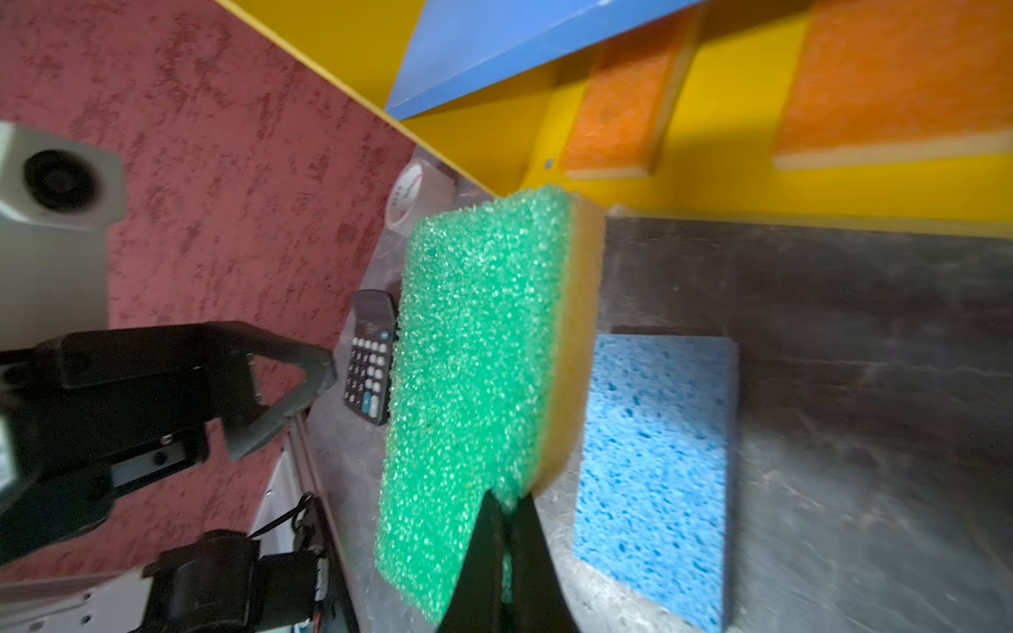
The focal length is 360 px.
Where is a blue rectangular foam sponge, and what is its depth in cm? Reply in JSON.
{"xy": [652, 499], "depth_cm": 17.8}
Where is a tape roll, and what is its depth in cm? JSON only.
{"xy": [423, 192], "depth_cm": 41.8}
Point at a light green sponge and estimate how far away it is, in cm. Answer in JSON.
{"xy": [494, 348], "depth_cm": 9.7}
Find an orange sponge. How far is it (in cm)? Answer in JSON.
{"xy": [634, 82], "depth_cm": 23.6}
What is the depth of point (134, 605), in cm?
29.0
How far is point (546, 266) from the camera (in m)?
0.088
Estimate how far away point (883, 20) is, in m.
0.149
